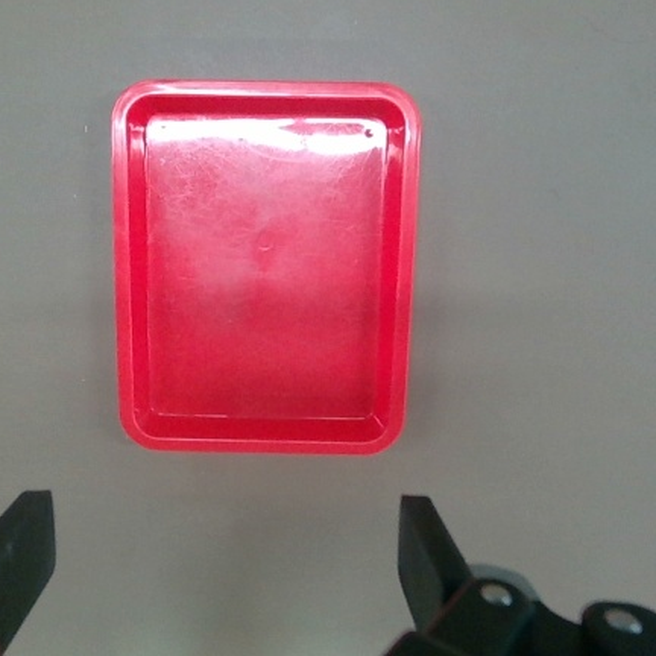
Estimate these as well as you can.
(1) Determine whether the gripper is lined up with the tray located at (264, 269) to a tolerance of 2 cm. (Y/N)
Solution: N.
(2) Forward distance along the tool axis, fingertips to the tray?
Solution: Approximately 39.3 cm.
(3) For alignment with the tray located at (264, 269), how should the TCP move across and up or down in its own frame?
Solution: Right 0.9 cm, up 3.7 cm.
